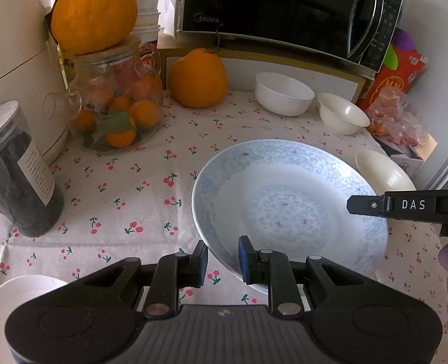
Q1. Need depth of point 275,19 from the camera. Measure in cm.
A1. 29

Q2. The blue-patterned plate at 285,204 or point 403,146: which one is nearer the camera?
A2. blue-patterned plate at 285,204

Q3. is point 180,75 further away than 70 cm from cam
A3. No.

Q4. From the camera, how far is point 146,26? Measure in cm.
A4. 25

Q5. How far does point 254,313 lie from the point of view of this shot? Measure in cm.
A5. 6

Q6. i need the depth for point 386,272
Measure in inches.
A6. 7

